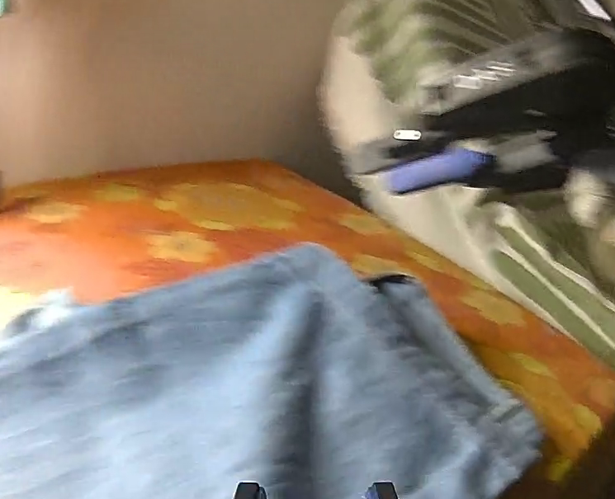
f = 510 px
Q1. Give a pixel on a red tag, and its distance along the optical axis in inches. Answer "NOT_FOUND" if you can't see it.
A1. NOT_FOUND

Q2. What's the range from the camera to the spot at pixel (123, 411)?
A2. roughly 10.4 inches

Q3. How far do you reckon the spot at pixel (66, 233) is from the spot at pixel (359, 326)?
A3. roughly 13.4 inches

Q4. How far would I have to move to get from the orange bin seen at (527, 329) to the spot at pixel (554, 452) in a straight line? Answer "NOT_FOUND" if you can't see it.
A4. NOT_FOUND

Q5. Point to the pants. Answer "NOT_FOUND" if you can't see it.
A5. (95, 430)

